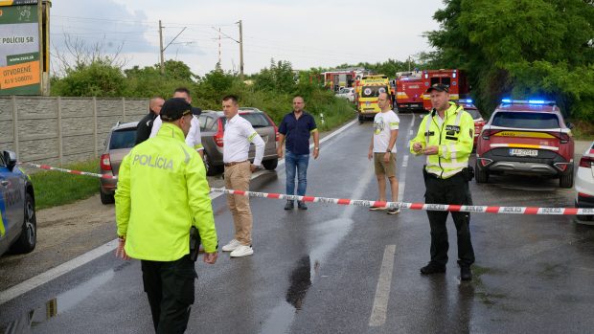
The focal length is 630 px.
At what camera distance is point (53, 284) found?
21.0 feet

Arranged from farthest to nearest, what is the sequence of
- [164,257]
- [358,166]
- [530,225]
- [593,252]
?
[358,166], [530,225], [593,252], [164,257]

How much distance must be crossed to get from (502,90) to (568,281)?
23236 millimetres

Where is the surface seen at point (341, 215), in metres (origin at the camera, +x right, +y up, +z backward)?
(0.68, -0.74, -9.67)

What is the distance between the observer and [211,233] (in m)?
3.90

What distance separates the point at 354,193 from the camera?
38.4ft

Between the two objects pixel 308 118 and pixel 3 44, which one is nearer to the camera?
pixel 308 118

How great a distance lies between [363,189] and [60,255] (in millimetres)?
6129

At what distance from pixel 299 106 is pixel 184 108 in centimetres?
610

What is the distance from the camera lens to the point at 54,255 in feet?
25.2

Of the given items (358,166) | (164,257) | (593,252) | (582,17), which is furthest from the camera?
(582,17)

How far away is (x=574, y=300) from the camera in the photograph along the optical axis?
559 centimetres

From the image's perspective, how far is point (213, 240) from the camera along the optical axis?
3932 millimetres

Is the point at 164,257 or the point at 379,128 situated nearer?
the point at 164,257

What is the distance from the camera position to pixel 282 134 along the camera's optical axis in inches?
404

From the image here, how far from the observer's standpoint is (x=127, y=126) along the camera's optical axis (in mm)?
11648

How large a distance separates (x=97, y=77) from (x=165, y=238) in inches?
777

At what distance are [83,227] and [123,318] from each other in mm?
4421

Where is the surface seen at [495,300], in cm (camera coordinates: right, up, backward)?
(176, -118, -563)

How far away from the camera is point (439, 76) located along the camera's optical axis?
37031mm

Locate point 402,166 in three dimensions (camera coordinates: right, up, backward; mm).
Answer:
(2601, 24, -15594)

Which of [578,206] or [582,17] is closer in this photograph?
[578,206]

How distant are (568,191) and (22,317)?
396 inches
